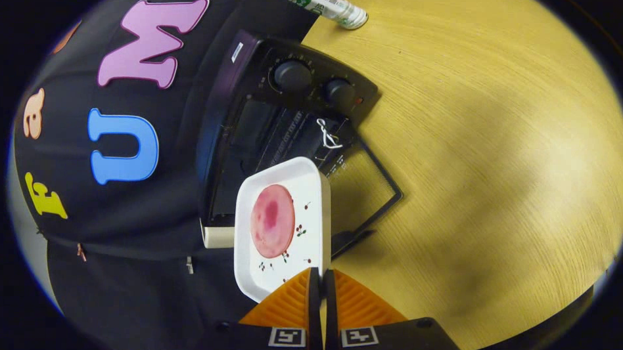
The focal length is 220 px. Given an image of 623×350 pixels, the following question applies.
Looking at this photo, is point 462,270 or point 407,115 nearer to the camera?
point 462,270

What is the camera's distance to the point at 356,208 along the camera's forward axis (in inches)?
12.19

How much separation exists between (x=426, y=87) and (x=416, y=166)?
4.73 inches

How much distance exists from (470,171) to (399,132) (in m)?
0.11

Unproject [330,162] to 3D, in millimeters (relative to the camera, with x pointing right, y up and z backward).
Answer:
(28, 22, -322)

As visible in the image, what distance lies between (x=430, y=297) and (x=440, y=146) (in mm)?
209

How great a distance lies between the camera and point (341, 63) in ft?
0.70

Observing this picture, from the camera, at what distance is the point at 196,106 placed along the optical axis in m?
0.62

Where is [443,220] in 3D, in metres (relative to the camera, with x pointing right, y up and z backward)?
(0.145, -0.056, -0.200)

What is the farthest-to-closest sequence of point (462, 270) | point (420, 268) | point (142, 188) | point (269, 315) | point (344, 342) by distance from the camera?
point (142, 188) > point (420, 268) > point (462, 270) > point (269, 315) > point (344, 342)

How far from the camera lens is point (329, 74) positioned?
0.21m

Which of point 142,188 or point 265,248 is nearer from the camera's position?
point 265,248

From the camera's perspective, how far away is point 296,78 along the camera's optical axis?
193mm

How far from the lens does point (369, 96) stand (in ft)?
0.85

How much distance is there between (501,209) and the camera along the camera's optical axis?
0.481ft

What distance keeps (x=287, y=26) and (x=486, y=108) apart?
26.12 inches

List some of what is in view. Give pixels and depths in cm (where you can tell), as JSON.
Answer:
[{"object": "white rectangular plate", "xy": [305, 192]}, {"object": "black toaster oven", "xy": [267, 117]}, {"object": "light wooden table", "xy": [489, 135], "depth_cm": 16.3}]

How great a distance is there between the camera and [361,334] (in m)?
0.06
